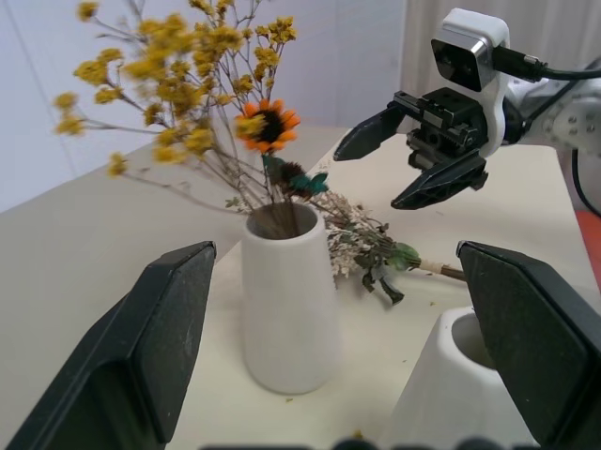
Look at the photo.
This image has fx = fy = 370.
**What depth does the camera see point 435,290 at?**
0.362 metres

**Which is nearer to us in this shot, point 226,162 or point 528,303?**
Point 528,303

**closest to cam between point 489,96 and point 506,269?**
Point 506,269

**Measure the straight-line distance from point 528,303 to point 435,290.**
0.306 metres

